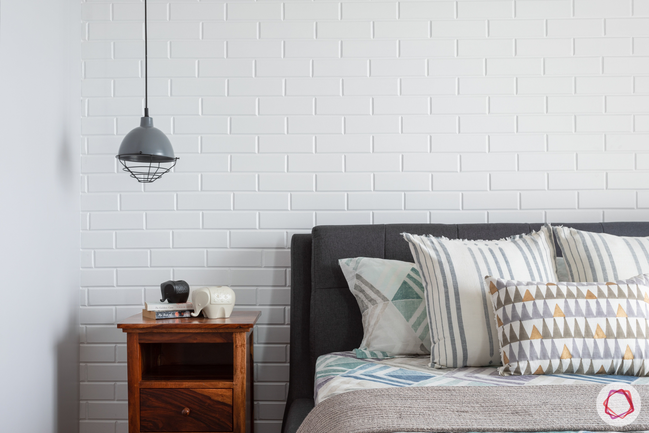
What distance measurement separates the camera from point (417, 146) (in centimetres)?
196

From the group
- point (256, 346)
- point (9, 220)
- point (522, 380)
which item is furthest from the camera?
point (256, 346)

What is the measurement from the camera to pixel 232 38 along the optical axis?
1954mm

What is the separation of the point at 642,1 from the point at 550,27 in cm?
43

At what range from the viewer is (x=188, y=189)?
6.40 feet

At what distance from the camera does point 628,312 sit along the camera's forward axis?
1.24 m

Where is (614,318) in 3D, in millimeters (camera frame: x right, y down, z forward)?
(820, 289, 1232)

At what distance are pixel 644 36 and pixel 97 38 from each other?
2.46 m

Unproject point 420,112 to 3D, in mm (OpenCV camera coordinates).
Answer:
(432, -465, 1956)

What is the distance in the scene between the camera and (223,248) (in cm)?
196

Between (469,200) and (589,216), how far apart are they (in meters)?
0.55

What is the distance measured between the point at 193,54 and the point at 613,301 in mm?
1858

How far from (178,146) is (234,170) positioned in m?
0.27

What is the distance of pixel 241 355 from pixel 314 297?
362mm

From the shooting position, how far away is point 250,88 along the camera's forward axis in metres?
1.95

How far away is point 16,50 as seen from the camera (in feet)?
5.05

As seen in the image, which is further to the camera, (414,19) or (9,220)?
(414,19)

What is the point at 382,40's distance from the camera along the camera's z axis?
1.95 m

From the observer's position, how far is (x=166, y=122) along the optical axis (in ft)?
6.40

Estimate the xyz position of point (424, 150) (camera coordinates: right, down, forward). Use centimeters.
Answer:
(45, -30, 196)

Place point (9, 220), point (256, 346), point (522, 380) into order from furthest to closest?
point (256, 346), point (9, 220), point (522, 380)

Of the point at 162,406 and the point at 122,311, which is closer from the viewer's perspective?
the point at 162,406

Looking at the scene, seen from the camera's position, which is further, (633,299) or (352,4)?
(352,4)
